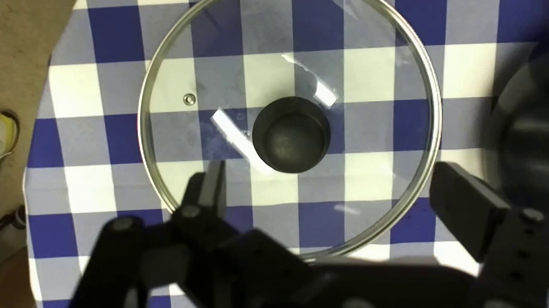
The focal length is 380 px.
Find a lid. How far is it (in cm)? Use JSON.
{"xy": [341, 133], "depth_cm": 31.9}
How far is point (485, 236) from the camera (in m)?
0.13
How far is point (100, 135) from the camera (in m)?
0.33
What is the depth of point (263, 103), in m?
0.32
